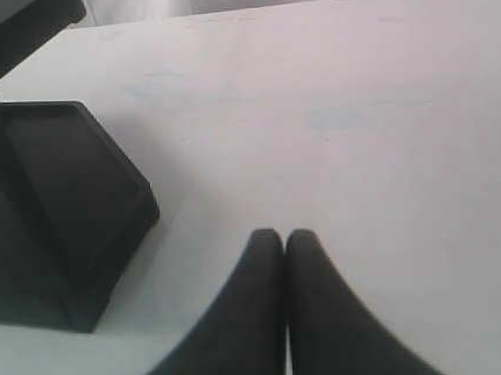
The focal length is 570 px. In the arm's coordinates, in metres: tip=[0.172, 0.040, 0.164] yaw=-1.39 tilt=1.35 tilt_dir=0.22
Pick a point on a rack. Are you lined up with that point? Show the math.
Rack: at (7, 182)
Spot straight below the gripper: below the picture
Error right in the picture: about -0.125 m
Error up in the picture: about 0.114 m
Picture right, in the arm's axes = (cos(yaw), sin(yaw)) = (cos(-1.39), sin(-1.39)) = (0.180, -0.984)
Picture up, in the arm's axes = (-sin(yaw), cos(yaw)) = (0.984, 0.180)
Move = error right * picture right + error up * picture up = -0.125 * (0.180, -0.984) + 0.114 * (0.984, 0.180) = (0.090, 0.144) m
Target = tip + move = (0.172, 0.040) + (0.090, 0.144) = (0.262, 0.184) m
Distance to move = sqrt(0.090^2 + 0.144^2) = 0.170 m
Lined up (within 0.02 m)? 0.170 >= 0.02, so no
